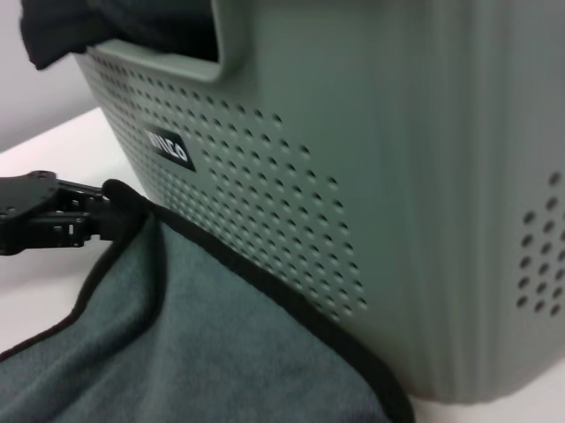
[request] Check whether the distance from the camera to the towel seen at (177, 335) is below 0.6 m.
[reply] yep
[request] Do you think the surface at (143, 237) or the box wall seen at (353, 176) is closer to the camera?
[reply] The box wall seen at (353, 176) is nearer.
[request] Which one is less deep in the scene, the surface at (6, 397) or the surface at (25, 185)?
[reply] The surface at (6, 397) is closer to the camera.
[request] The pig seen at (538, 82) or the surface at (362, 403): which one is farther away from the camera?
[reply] This image doesn't seem to have a pig in it.
